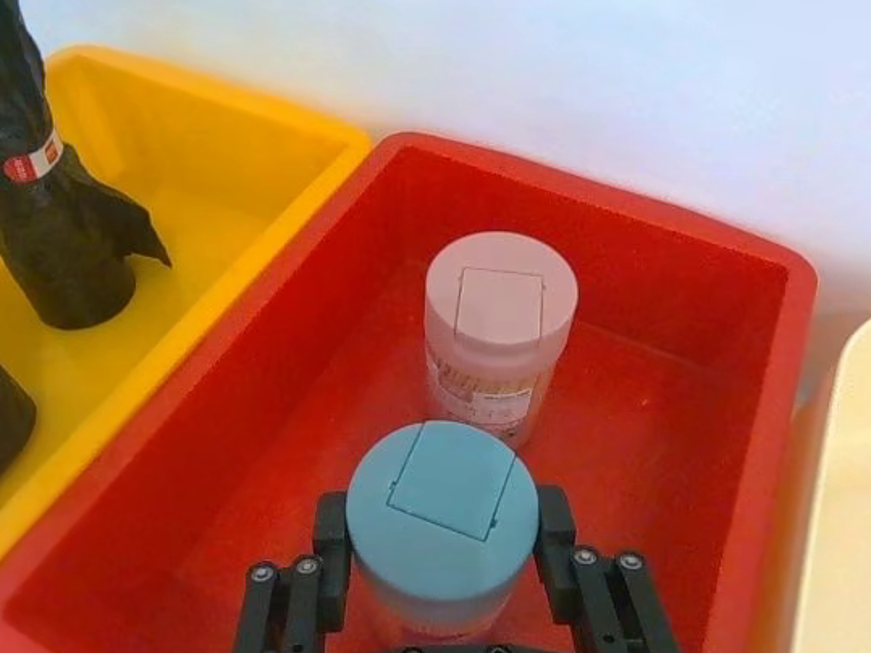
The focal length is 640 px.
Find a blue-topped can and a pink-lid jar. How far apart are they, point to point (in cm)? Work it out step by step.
Blue-topped can: pixel (443, 503), depth ≈ 15.2 cm
Pink-lid jar: pixel (501, 296), depth ≈ 20.4 cm
Difference across the image ≈ 6.0 cm
Depth difference = 20.4 − 15.2 = 5.2 cm
Distance = √(difference across the image² + depth difference²) = √(6.0² + 5.2²) = 7.9 cm
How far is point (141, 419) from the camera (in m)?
0.193
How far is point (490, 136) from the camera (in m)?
0.274
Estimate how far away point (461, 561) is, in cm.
14.6
